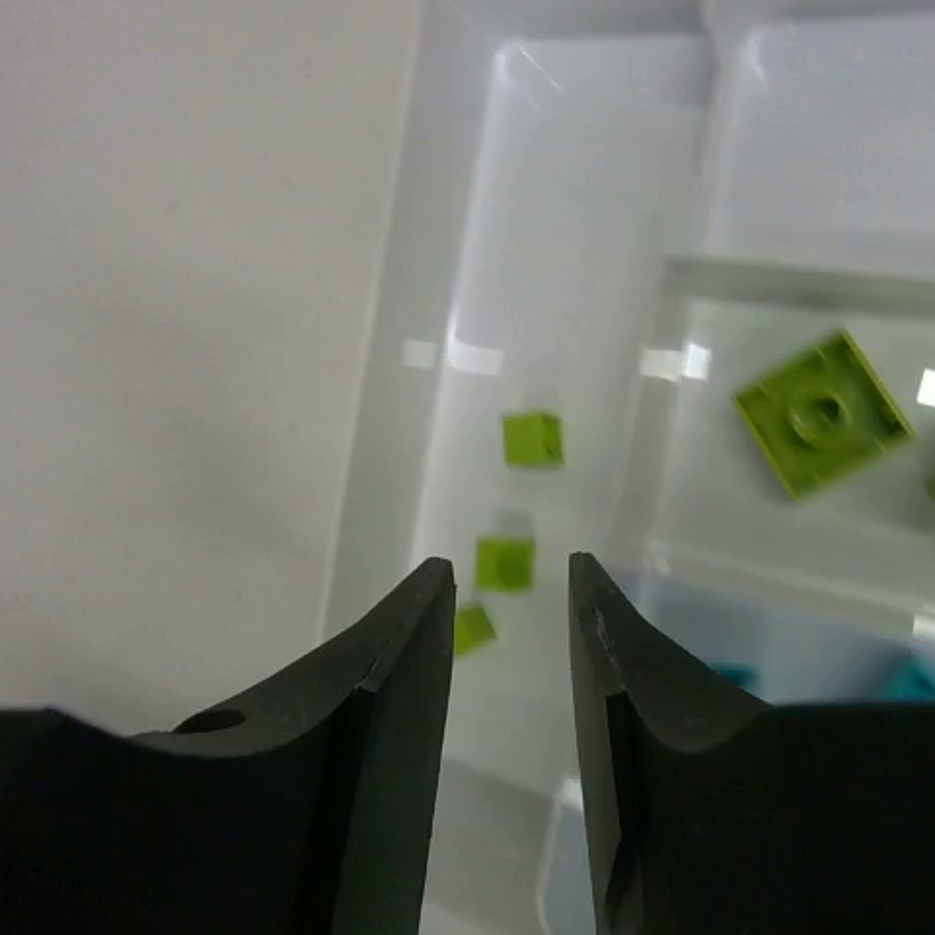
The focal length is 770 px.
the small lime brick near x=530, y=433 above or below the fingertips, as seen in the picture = Above.
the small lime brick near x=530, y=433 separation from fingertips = 8.5cm.
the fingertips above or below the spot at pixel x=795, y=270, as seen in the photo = Below.
